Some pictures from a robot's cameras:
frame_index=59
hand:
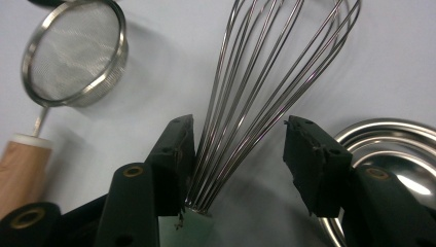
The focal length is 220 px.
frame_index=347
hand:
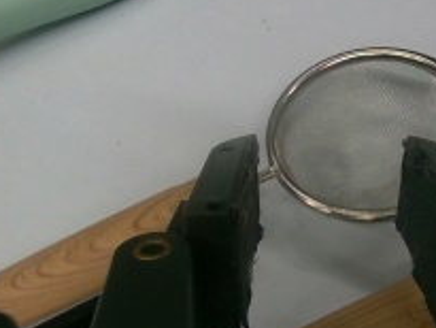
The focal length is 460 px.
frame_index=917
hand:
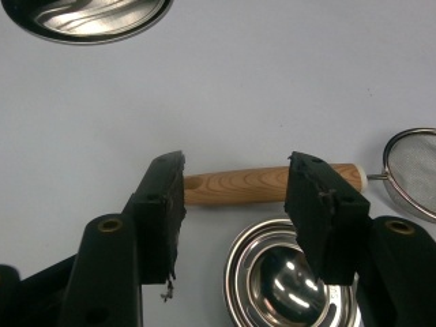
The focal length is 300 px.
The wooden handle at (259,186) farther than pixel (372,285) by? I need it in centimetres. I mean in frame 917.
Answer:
10.1
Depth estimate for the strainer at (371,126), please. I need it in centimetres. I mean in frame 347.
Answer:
17.6
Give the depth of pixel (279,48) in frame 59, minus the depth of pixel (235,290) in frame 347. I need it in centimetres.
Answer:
6.1
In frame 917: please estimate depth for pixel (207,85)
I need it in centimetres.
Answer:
22.5
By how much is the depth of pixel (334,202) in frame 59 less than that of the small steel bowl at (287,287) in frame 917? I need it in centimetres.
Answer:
8.4
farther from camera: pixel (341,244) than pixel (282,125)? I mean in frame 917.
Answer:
no
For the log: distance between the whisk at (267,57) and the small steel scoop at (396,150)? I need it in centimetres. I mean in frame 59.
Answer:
8.2
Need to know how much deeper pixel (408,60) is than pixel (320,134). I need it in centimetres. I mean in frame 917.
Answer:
4.7
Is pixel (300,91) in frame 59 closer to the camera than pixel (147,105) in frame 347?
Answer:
yes
